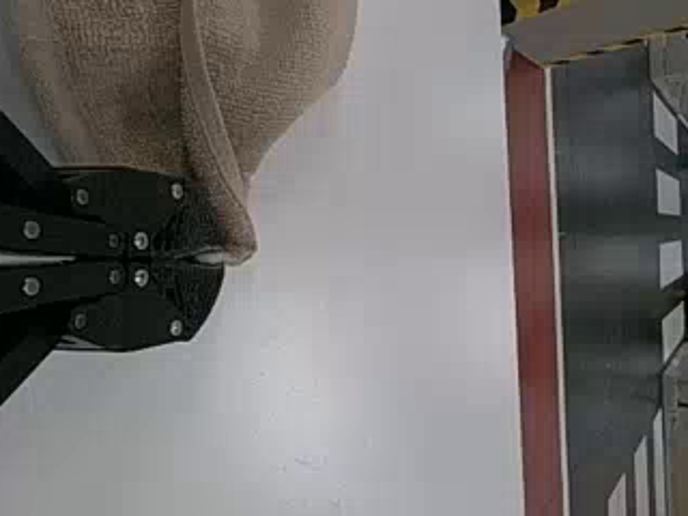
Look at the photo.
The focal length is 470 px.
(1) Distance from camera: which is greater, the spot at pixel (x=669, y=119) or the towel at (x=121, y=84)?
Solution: the spot at pixel (x=669, y=119)
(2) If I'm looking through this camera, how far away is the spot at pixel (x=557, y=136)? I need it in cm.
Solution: 292.5 cm
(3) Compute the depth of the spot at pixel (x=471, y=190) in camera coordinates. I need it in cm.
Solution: 39.7 cm
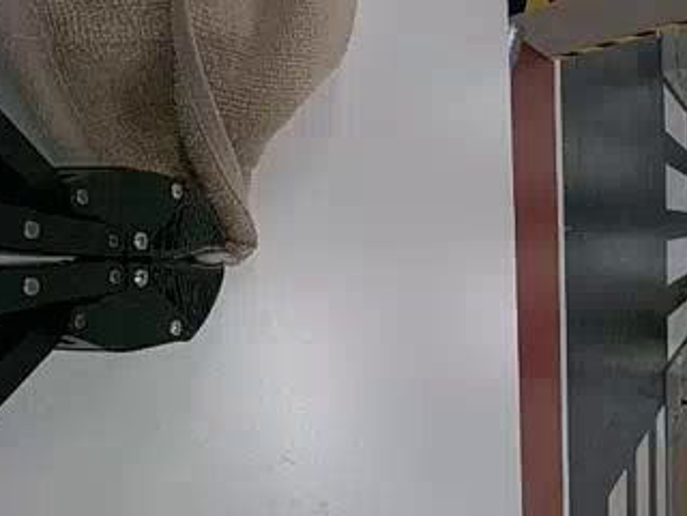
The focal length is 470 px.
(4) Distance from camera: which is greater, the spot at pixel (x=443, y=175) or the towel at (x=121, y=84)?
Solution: the spot at pixel (x=443, y=175)
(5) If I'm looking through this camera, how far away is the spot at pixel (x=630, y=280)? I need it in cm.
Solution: 406.3 cm
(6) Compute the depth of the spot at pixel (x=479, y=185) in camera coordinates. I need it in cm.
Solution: 39.2 cm
